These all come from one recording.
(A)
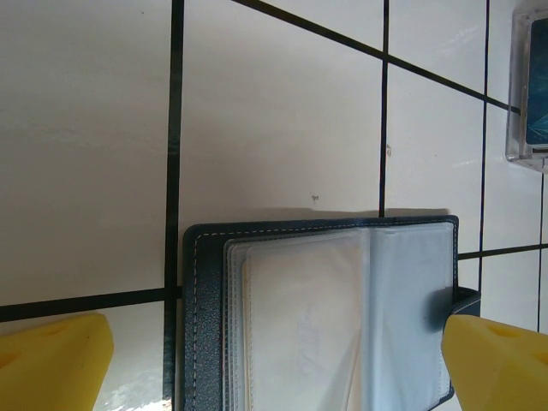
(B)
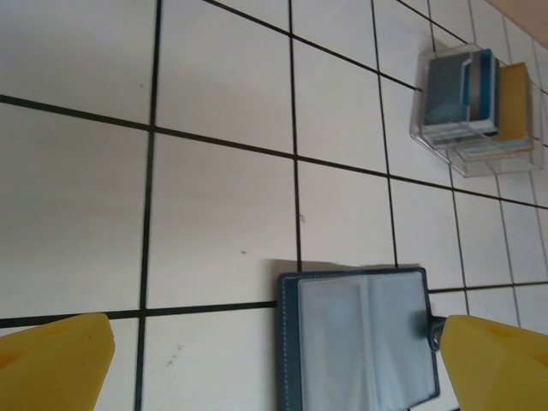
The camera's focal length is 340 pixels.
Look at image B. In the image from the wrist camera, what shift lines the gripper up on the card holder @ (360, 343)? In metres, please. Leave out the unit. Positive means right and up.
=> 0.058, -0.114
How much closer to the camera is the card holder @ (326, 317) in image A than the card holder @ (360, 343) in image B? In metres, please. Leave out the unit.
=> 0.104
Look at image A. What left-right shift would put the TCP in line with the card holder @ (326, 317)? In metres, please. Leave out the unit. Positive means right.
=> 0.019
